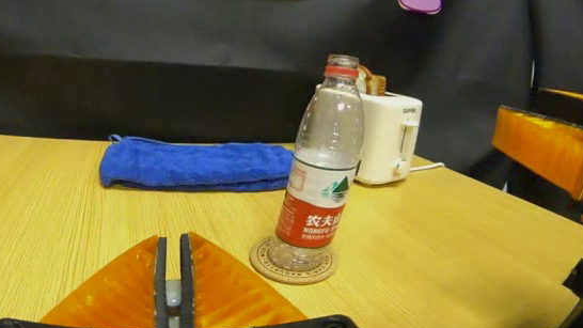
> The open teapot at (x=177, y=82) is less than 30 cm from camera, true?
Can't see any open teapot.
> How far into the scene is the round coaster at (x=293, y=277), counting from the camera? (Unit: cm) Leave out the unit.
31.2
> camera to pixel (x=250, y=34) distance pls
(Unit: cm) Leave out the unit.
60.5
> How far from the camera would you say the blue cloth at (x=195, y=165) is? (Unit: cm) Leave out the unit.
49.0
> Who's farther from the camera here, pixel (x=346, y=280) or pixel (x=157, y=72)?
pixel (x=157, y=72)
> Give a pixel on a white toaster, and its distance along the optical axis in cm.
(x=389, y=138), 53.1 cm
